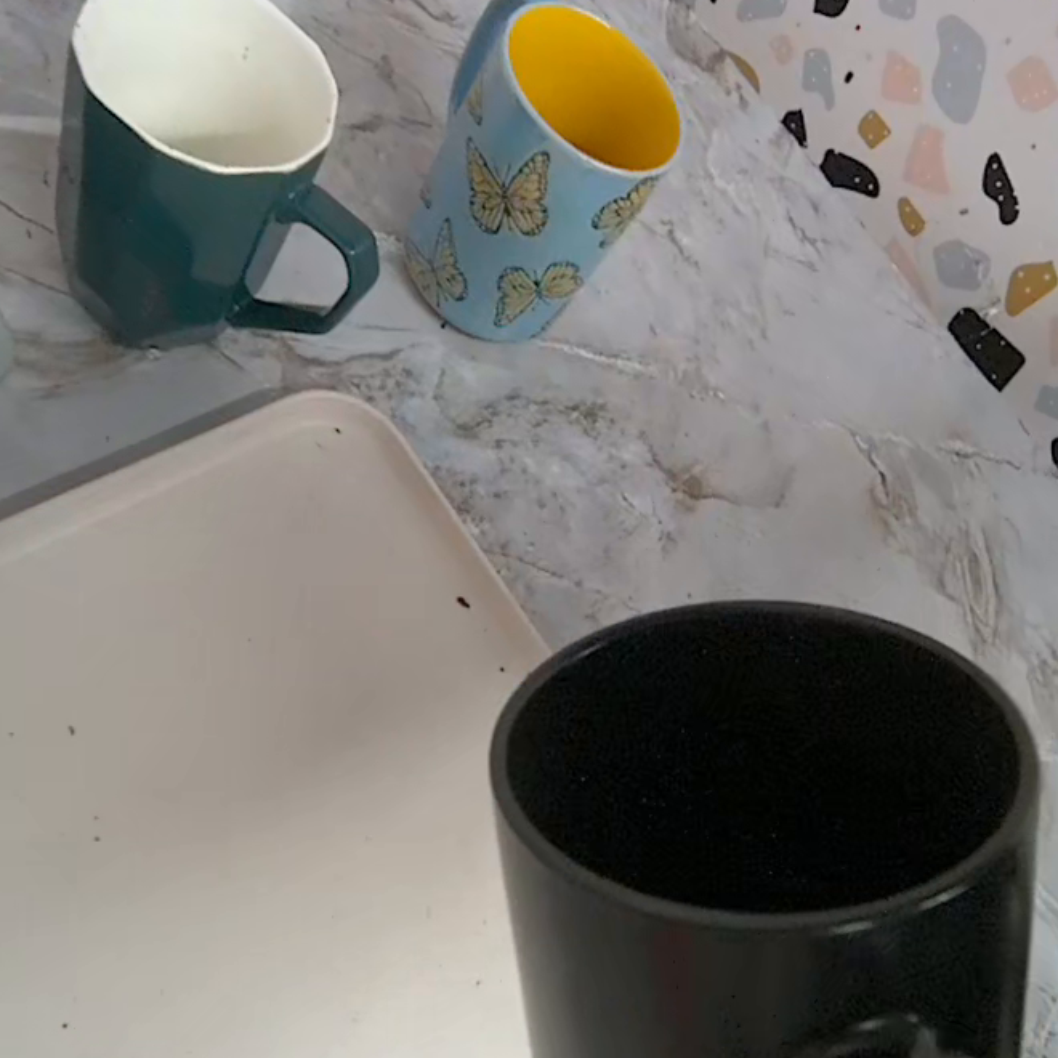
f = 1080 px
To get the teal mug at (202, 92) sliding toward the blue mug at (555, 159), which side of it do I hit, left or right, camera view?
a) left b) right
a) left
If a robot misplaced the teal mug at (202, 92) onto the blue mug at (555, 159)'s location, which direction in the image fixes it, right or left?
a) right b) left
b) left
